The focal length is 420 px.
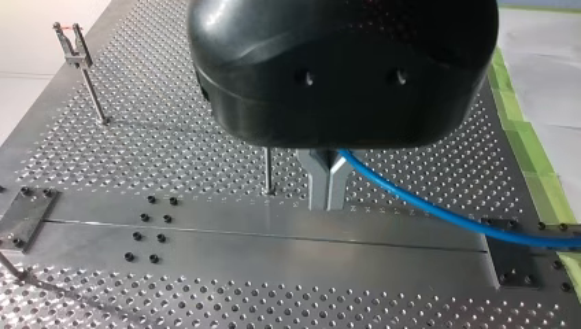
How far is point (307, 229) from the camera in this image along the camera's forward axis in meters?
0.548

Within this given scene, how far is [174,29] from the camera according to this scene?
0.879 metres

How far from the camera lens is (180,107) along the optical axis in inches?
27.93

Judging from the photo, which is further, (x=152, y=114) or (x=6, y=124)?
(x=6, y=124)

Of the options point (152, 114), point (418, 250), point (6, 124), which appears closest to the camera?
point (418, 250)

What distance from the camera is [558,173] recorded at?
2.073 ft

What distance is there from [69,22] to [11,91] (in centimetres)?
42.8

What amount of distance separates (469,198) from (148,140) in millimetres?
487

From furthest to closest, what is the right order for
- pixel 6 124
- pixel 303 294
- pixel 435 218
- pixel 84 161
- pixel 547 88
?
pixel 6 124 > pixel 547 88 > pixel 84 161 > pixel 435 218 > pixel 303 294

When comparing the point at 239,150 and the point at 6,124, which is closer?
the point at 239,150

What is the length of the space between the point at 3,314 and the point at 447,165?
60.5 cm

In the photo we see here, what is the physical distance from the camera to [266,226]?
1.803ft

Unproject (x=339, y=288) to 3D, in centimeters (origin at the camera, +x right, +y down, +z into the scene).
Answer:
(5.3, 13.6, 49.3)

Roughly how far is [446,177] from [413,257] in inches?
6.11

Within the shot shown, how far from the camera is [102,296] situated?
1.565 feet

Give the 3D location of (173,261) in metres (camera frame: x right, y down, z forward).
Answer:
(-0.148, 0.107, 0.511)

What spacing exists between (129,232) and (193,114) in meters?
0.241

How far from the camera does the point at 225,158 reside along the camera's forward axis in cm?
63.1

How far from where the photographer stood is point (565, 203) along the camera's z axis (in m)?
0.591

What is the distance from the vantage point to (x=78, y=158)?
24.49 inches

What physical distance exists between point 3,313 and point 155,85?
430 mm

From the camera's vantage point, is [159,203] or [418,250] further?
[159,203]

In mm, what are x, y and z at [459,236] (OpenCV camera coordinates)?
(217, 82, 548)
